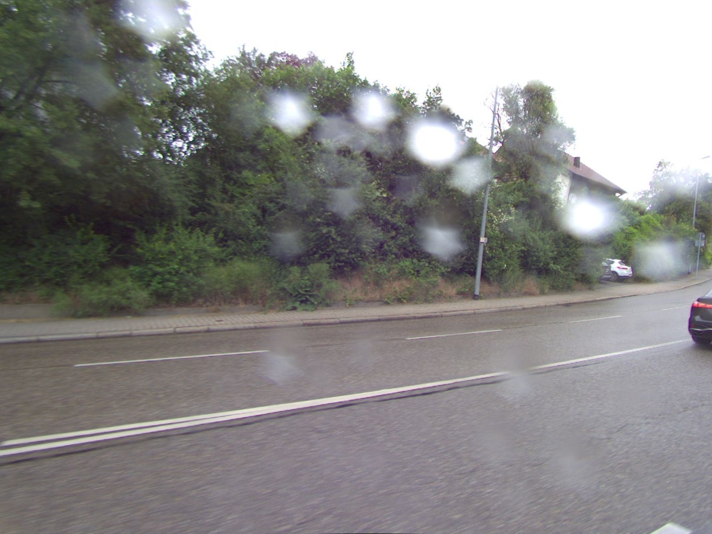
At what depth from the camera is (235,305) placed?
1296 cm

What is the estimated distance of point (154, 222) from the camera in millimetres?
12610

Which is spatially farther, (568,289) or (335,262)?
(568,289)

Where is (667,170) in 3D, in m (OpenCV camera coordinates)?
(29.87, -8.87, 40.92)

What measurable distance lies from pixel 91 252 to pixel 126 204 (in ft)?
5.18

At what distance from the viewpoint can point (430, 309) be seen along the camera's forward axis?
14.0 meters

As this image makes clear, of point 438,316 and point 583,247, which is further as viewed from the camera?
point 583,247

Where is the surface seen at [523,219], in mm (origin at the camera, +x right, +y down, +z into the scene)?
(7851, -2141, 20174)

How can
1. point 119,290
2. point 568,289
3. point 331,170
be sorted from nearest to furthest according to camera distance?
1. point 119,290
2. point 331,170
3. point 568,289

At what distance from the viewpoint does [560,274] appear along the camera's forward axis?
21.2 m

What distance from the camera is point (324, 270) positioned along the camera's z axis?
46.7 ft

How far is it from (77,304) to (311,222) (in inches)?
261

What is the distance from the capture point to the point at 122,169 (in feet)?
35.9

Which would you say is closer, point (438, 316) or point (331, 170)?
point (438, 316)

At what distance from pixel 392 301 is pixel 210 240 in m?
6.29

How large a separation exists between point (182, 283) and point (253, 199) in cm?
367

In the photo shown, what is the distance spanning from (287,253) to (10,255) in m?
7.26

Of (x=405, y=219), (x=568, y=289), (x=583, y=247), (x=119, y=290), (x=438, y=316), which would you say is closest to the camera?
(x=119, y=290)

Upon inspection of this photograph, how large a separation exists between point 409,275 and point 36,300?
1120 cm

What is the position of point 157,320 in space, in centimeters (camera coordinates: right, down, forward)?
(-488, 126, 1099)

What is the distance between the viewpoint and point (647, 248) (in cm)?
2943

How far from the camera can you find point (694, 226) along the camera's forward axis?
39789 mm

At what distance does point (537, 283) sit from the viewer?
2039cm
